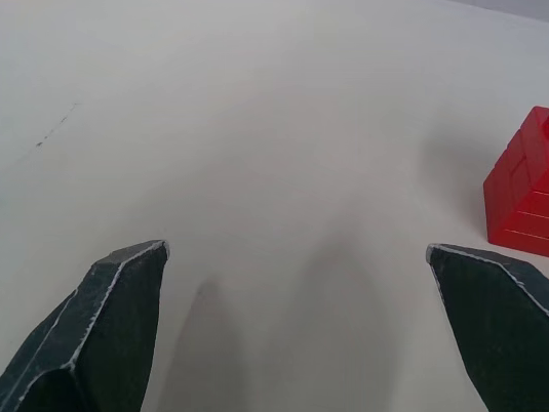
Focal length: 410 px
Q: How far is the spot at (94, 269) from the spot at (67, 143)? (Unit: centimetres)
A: 11.1 cm
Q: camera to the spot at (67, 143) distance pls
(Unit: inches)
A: 6.5 in
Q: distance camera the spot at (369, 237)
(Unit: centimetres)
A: 14.1 cm
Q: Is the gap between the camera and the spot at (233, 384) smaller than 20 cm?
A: yes
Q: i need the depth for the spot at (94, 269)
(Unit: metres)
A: 0.073 m
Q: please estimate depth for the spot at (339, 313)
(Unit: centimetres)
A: 12.0 cm
